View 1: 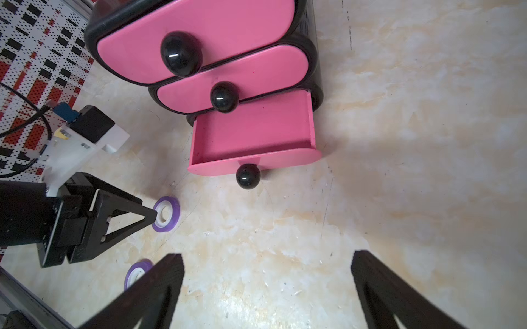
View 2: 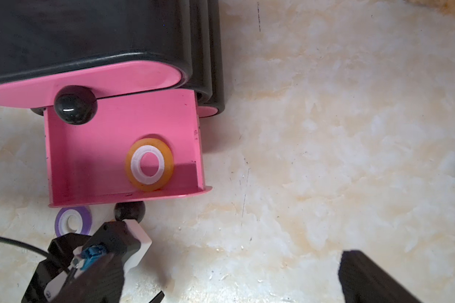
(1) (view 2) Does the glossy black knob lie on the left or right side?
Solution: left
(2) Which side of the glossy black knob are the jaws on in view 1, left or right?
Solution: right
